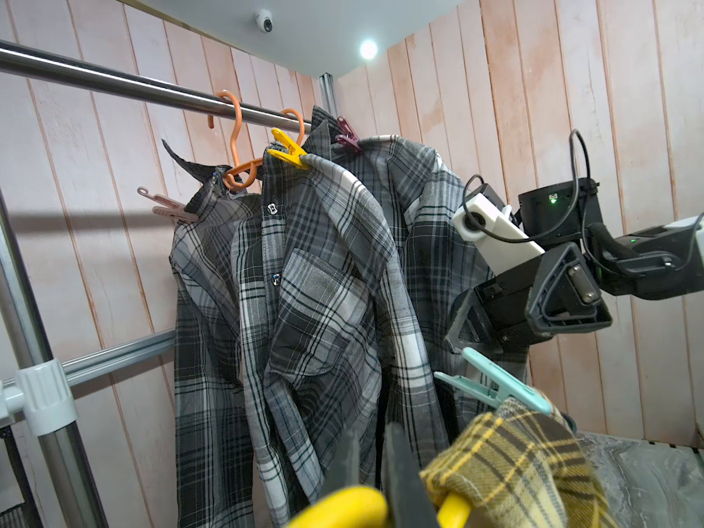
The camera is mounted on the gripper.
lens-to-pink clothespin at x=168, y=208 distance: 43.5 cm.
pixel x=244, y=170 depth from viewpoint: 37.3 cm.
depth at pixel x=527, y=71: 61.5 cm.
